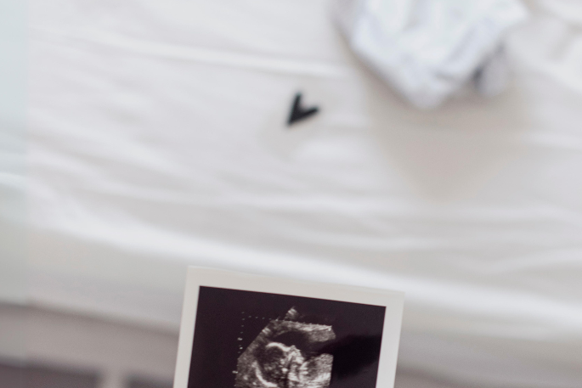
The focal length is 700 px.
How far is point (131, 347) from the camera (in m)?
0.550
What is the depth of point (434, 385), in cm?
56.0
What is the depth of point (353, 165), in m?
0.535
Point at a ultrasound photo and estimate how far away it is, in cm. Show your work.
Position in the image: (285, 364)
Edge pixels: (192, 350), (375, 376)
Span in pixels = sqrt((375 - 192)**2 + (376 - 350)**2) = 185 px
True span ~ 10.4 cm
Depth = focal length * true span / span in pixels = 700 * 10.4 / 185 = 39.4 cm
